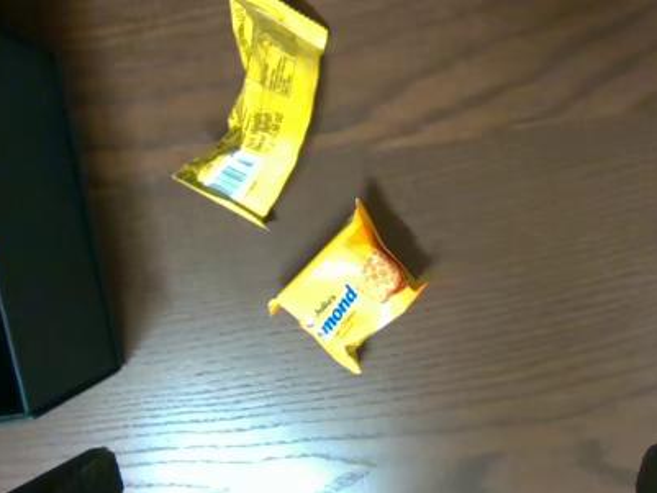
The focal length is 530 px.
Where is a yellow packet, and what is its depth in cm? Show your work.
Location: (353, 289)
Endpoints: (314, 337), (388, 252)
Apparent span = √((388 − 314)² + (337 − 252)²) = 113 px
Real span ≈ 5.9 cm
Distance = focal length × real span ÷ apparent span = 530 × 5.9 ÷ 113 = 27.7 cm
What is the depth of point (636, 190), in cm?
29.1
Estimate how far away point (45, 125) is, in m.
0.282
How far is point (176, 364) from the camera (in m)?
0.309
